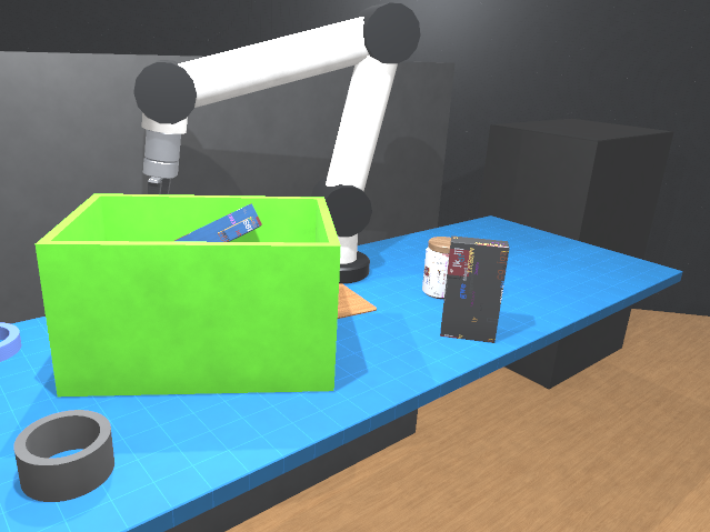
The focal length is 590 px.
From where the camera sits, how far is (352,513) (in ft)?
6.146

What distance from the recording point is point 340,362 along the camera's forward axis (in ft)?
3.032

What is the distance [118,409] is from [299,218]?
417mm

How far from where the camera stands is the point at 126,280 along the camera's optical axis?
742 mm

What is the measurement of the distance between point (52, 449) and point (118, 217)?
40.8 cm

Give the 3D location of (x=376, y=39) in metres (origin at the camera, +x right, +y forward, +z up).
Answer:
(0.038, 1.072, 0.415)

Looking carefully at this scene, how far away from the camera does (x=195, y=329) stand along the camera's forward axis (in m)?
0.779

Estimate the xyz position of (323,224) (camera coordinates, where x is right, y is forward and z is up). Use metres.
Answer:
(-0.046, 0.855, 0.060)

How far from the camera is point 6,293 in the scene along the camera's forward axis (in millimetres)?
1160

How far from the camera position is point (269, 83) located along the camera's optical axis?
108.1 cm

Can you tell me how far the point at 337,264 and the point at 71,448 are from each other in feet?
1.291

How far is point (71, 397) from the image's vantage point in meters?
0.794

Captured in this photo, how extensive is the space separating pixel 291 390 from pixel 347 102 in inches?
23.51

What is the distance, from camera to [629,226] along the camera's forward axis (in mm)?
2666

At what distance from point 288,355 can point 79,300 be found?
0.927 ft

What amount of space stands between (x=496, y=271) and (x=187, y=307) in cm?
49.9

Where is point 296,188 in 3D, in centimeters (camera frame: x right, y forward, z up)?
(-15.8, 155.7, 20.8)

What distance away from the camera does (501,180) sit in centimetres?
261.5
